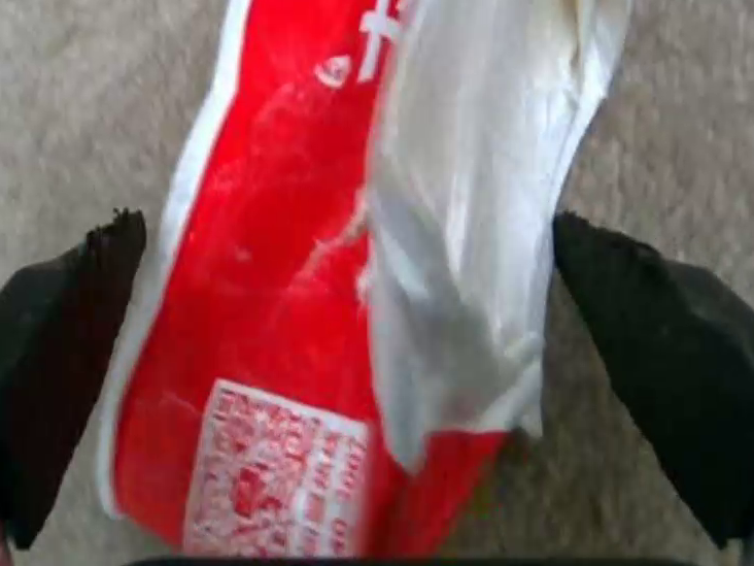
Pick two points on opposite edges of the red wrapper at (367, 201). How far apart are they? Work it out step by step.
Actual span ~ 8.5 cm
Edges: (180, 161), (552, 241)
Span in pixels = sqrt((552 - 180)**2 + (241 - 161)**2) = 381 px
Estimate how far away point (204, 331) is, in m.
0.10
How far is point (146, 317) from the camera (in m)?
0.11
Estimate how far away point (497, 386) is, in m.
0.10
